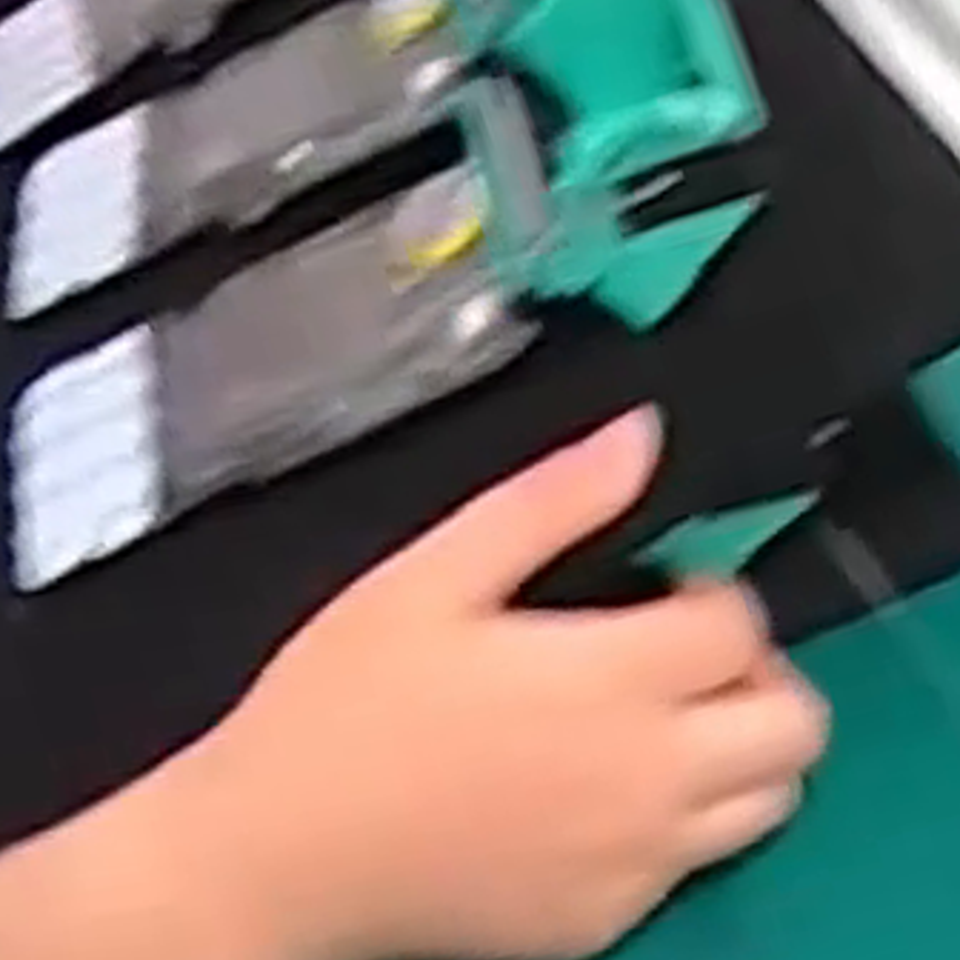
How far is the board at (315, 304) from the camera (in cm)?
48.3
